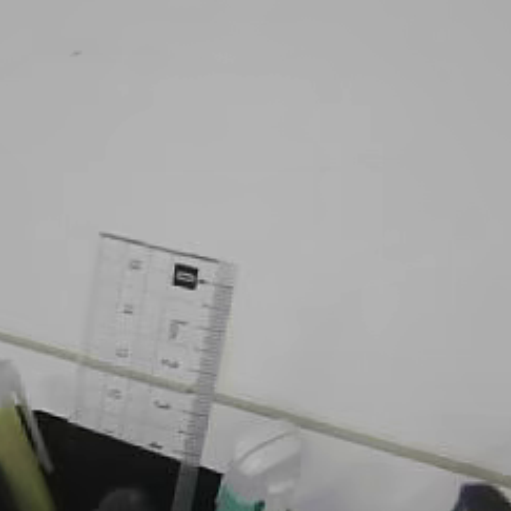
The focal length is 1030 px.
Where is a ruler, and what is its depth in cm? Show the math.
Location: (158, 318)
Edge pixels: (79, 407), (208, 430)
Span in the image = √((208 − 79)² + (430 − 407)²) = 131 px
Physical span ≈ 2.9 cm
Depth = focal length × physical span ÷ span in the image = 1030 × 2.9 ÷ 131 = 22.8 cm
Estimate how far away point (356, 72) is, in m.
0.494
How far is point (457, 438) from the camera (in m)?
0.352
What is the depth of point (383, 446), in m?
0.350
